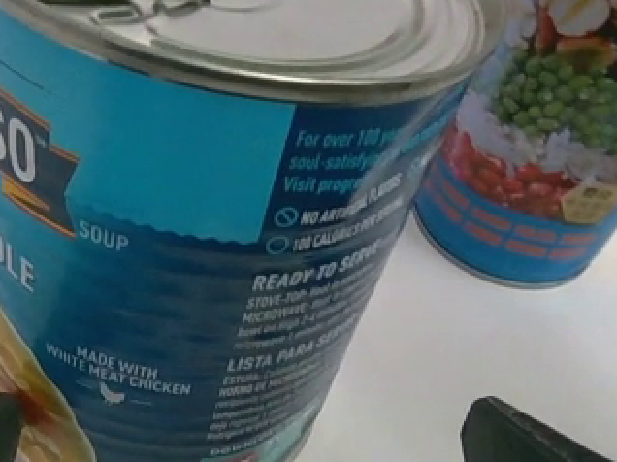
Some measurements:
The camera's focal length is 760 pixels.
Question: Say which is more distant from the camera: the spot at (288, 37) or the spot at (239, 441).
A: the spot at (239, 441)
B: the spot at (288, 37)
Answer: A: the spot at (239, 441)

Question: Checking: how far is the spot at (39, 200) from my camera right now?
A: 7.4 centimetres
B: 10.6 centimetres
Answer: B: 10.6 centimetres

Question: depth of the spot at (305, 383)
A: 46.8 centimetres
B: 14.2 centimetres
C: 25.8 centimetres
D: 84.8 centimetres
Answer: B: 14.2 centimetres

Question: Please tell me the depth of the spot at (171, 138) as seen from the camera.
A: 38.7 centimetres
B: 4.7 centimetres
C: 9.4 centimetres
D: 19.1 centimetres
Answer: C: 9.4 centimetres

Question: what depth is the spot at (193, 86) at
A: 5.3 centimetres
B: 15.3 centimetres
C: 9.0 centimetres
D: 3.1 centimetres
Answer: C: 9.0 centimetres

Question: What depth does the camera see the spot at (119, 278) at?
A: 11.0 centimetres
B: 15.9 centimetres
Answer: A: 11.0 centimetres

